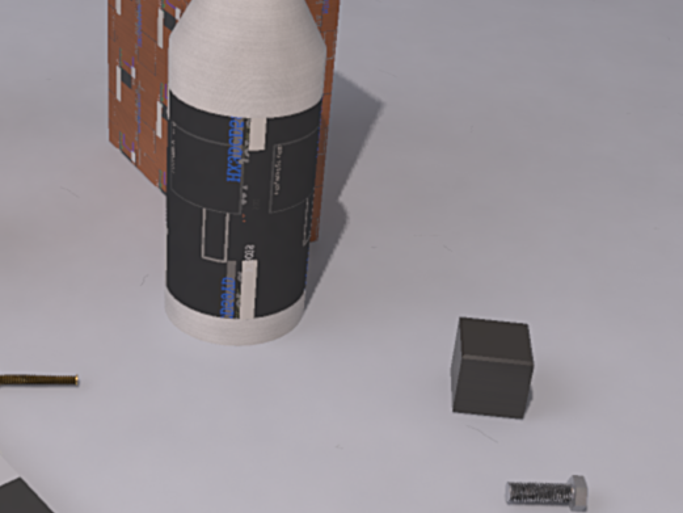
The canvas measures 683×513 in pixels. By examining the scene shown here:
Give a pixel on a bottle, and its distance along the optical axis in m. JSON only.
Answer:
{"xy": [241, 147], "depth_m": 0.497}

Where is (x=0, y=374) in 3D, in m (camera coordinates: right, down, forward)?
(-0.147, 0.051, 0.516)

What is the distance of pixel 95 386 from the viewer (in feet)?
1.690

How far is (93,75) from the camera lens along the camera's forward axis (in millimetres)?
798

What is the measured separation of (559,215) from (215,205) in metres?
0.252

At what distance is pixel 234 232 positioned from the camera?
51.8 centimetres

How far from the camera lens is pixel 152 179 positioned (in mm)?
673

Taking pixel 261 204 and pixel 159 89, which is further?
pixel 159 89

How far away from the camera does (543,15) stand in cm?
99.0

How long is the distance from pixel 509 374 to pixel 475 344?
19 millimetres

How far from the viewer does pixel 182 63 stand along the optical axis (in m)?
0.490

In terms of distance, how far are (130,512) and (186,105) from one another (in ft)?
0.547

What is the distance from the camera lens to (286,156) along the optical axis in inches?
19.92

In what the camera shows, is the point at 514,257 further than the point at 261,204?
Yes

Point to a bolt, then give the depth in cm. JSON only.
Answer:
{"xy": [551, 492], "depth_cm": 47.0}

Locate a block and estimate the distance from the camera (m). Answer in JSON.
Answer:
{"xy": [492, 368], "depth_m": 0.507}

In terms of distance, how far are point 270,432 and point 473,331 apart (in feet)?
0.326

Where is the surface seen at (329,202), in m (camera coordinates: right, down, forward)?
(-0.007, -0.031, 0.676)

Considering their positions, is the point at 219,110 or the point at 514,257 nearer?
the point at 219,110

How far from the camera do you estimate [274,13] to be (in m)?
0.481
